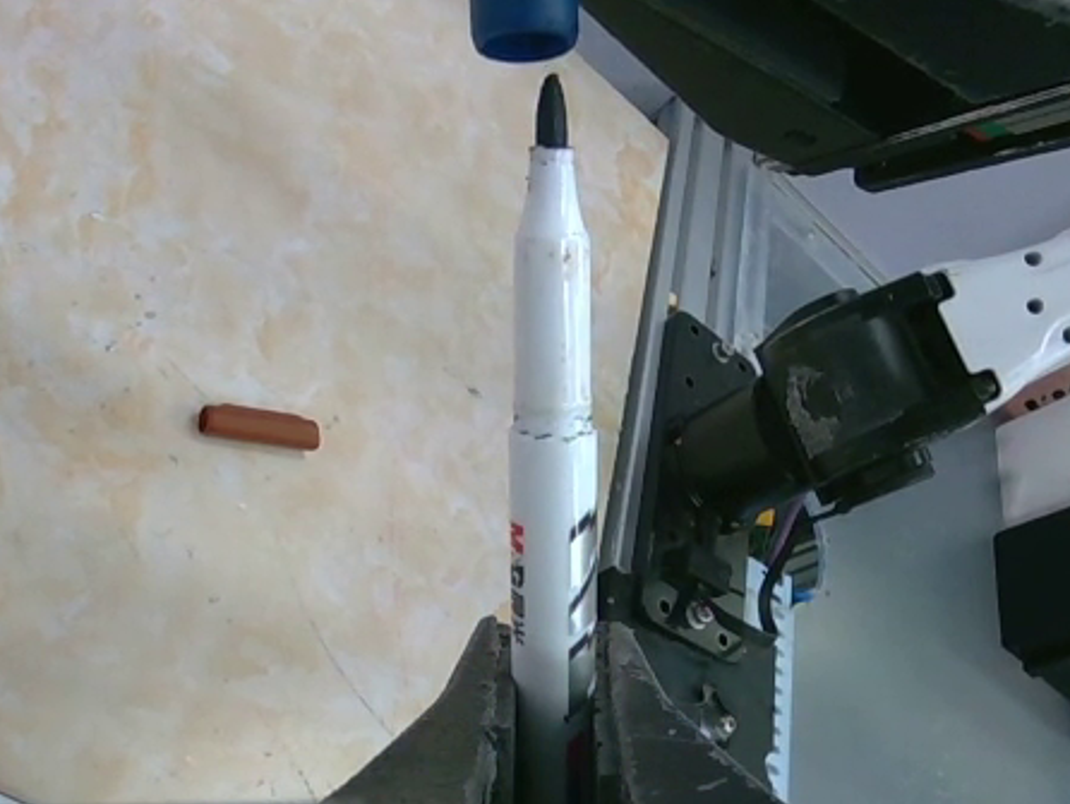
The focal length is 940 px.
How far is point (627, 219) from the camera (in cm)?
55.3
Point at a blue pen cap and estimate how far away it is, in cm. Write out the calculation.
Location: (531, 22)
Edges: (471, 6), (576, 6)
Size in the image = 576 - 471 = 105 px
True size ≈ 1.0 cm
Distance = focal length · true size / size in the image = 940 · 1.0 / 105 = 9.0 cm
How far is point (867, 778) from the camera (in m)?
0.515
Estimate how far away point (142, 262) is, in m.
0.334
